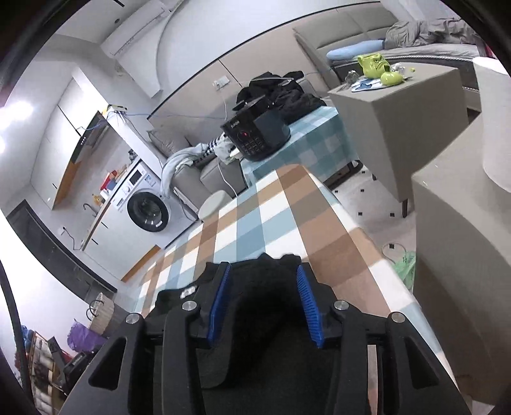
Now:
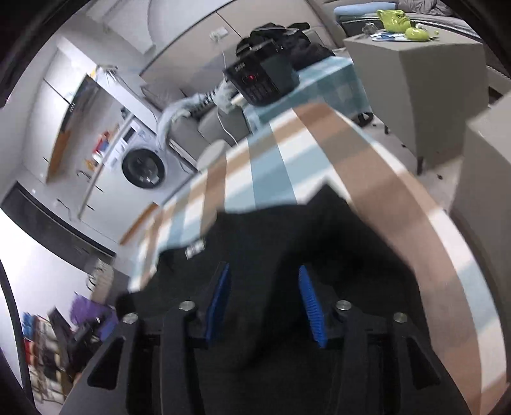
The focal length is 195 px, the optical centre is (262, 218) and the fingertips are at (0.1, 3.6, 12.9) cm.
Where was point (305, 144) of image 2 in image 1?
[280, 206]
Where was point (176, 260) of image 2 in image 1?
[172, 297]
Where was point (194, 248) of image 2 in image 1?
[187, 290]
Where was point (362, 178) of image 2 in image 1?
[319, 238]
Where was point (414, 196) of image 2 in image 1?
[360, 252]
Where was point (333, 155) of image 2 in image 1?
[299, 218]
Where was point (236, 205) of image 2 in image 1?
[222, 259]
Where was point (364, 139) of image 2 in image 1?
[327, 201]
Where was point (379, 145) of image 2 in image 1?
[339, 206]
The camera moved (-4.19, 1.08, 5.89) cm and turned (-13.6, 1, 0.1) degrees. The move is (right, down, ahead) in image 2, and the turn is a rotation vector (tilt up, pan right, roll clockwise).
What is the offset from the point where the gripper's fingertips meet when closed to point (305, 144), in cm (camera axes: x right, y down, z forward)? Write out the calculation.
Same point in image 1: (280, 206)
Lens distortion: too large to triangulate
Depth ≈ 29.5 cm
Right of the camera ≈ 7.1 cm
Down from the camera ≈ -12.0 cm
Offset = (right, down, depth) - fingertips = (7.1, -12.0, 29.5) - (0.1, 3.6, 12.9) = (7.0, -15.6, 16.6) cm
Between the fingers? no
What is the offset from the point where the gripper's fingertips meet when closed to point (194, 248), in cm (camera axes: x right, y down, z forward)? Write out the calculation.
Same point in image 1: (187, 290)
Lens distortion: too large to triangulate
Depth ≈ 31.0 cm
Right of the camera ≈ -11.4 cm
Down from the camera ≈ 5.0 cm
Offset = (right, down, depth) - fingertips = (-11.4, 5.0, 31.0) - (0.1, 3.6, 12.9) = (-11.5, 1.4, 18.1) cm
Between the fingers? no
